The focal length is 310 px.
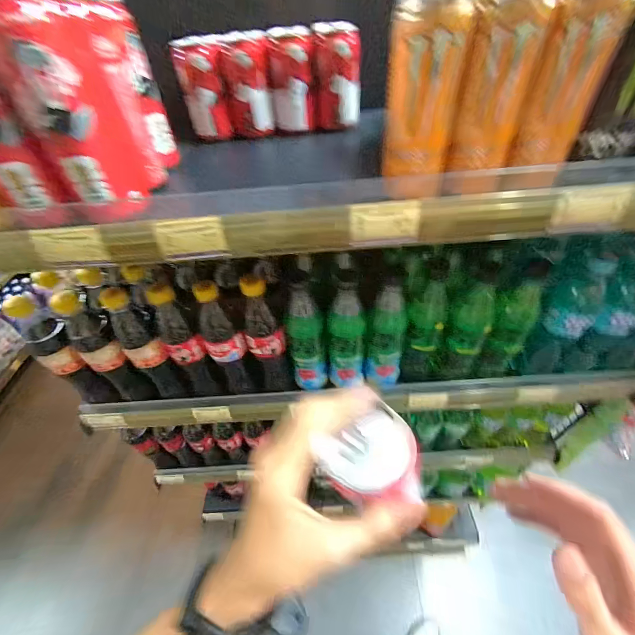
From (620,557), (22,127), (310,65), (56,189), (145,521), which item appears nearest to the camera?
(620,557)

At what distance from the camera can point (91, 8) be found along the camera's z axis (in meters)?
0.283

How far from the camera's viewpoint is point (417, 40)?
229 mm

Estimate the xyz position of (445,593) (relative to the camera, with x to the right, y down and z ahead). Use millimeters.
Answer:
(496, 1071, 1210)

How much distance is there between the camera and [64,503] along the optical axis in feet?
5.341

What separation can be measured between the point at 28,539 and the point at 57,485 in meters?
0.249

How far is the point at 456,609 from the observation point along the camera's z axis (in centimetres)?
117.4

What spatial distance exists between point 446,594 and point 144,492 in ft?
5.062

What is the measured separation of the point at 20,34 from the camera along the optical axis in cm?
21.8

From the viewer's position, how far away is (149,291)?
419 mm

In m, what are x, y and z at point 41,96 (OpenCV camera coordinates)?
(-0.214, -0.171, 0.241)

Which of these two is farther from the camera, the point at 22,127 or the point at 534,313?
the point at 534,313

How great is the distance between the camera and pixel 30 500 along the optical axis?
63.97 inches

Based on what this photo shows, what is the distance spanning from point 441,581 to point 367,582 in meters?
0.289

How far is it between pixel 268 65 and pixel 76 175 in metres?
0.316

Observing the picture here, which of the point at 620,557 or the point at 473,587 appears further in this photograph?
the point at 473,587

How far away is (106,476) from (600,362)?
7.094ft

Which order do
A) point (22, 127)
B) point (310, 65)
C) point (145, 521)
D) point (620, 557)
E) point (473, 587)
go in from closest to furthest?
point (620, 557) < point (22, 127) < point (310, 65) < point (473, 587) < point (145, 521)

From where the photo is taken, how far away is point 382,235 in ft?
1.023

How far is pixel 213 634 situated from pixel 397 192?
400 millimetres

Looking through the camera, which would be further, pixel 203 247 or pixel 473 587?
pixel 473 587

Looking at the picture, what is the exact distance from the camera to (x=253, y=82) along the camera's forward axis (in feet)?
1.490

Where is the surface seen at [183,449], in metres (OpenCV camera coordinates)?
(-0.306, 0.300, 0.710)
